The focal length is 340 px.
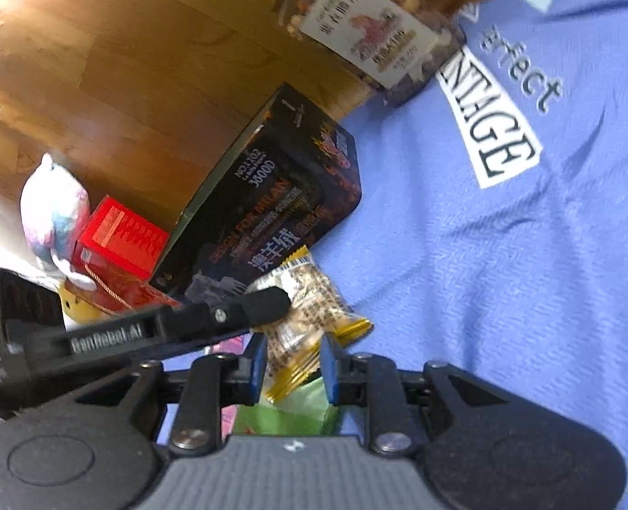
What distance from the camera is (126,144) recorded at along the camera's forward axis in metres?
0.412

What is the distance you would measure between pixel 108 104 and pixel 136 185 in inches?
5.91

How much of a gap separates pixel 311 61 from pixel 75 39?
0.293 meters

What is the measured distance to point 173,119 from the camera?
38.3 cm

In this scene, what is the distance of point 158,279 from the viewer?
29.0 cm

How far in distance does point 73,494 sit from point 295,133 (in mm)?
218

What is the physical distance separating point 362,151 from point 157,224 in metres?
0.407

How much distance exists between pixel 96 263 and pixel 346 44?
17.24 inches

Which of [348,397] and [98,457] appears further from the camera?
[348,397]

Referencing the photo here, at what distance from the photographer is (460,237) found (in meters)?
0.126

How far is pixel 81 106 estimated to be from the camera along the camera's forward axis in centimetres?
35.6

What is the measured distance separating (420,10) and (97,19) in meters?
0.341

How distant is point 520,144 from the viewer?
4.79 inches

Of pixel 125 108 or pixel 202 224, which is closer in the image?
pixel 202 224

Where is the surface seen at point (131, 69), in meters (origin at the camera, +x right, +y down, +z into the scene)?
(-0.212, -0.222, 0.320)

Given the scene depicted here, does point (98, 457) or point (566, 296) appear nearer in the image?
point (98, 457)

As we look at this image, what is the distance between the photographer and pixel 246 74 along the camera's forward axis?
33.8 centimetres

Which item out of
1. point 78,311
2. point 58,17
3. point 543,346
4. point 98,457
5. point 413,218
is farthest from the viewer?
point 78,311

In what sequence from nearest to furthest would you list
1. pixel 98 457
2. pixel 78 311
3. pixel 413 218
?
pixel 98 457, pixel 413 218, pixel 78 311

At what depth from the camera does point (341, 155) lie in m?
0.251

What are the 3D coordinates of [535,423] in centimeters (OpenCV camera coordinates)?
(4.6, 3.4, 5.3)

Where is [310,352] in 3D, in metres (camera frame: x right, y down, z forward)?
(-0.001, 0.041, 0.140)

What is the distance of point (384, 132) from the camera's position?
0.248 m
